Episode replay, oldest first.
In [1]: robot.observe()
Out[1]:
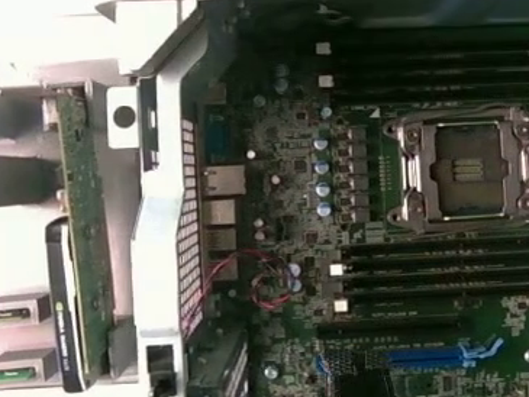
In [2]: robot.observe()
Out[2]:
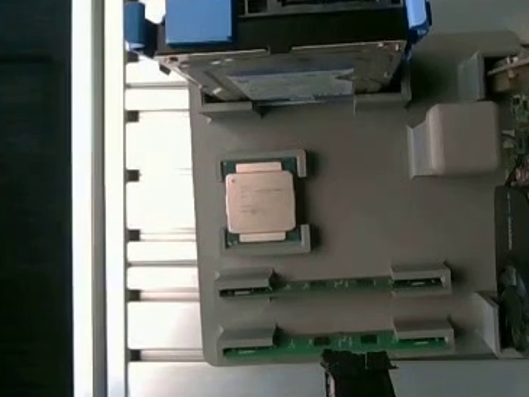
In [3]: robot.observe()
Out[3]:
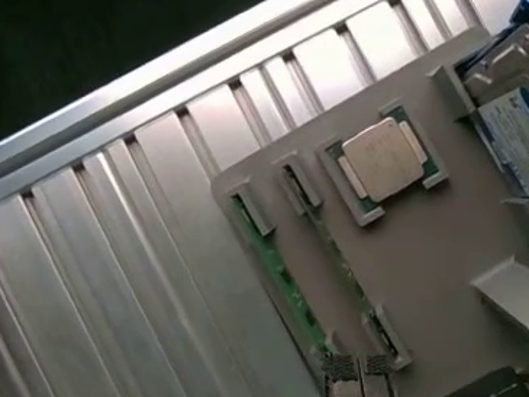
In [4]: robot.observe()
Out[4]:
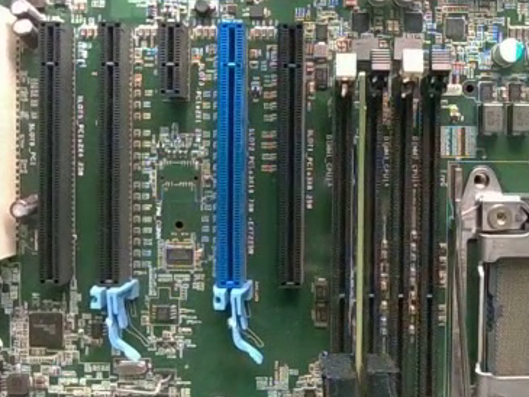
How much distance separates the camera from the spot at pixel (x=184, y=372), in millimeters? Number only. 213
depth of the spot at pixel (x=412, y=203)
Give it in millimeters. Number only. 197
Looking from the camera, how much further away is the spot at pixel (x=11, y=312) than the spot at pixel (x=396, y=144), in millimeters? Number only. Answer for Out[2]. 969
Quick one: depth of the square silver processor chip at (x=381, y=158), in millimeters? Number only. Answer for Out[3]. 350
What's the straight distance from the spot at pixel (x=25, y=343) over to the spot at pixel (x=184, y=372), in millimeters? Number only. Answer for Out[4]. 58
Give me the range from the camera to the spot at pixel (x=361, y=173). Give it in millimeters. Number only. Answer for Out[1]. 350
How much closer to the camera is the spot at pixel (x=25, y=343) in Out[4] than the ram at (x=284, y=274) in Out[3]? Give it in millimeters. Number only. 144
